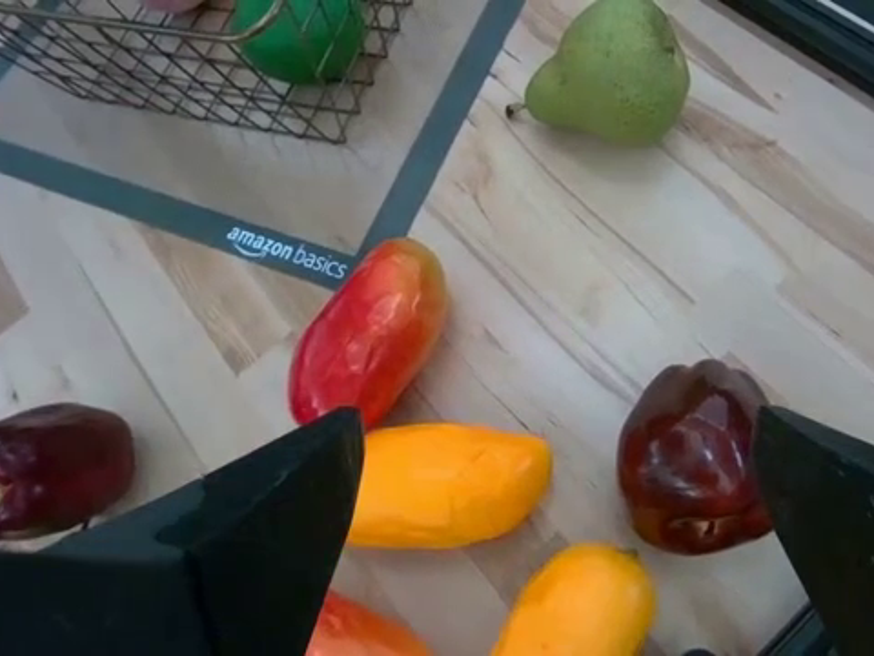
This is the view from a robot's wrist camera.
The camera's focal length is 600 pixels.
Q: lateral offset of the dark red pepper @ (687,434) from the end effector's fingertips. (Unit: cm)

right: 6.4

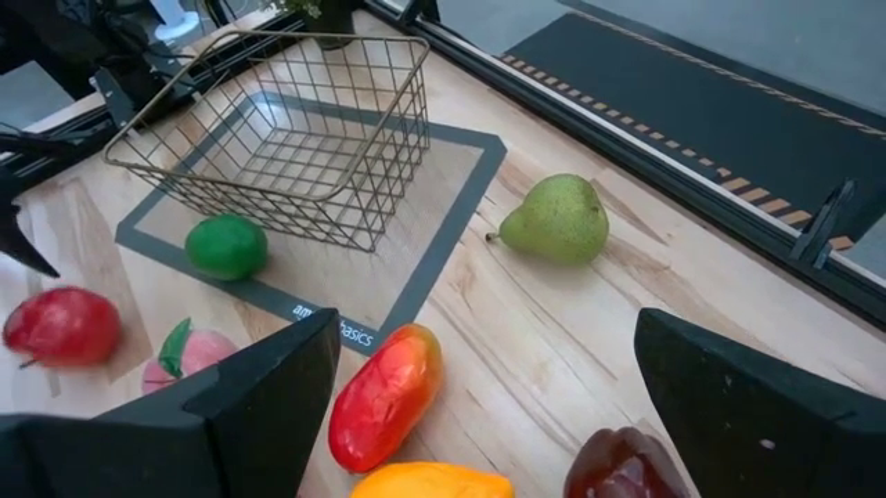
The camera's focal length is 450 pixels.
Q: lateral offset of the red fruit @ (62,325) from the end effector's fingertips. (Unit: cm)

left: 34.3

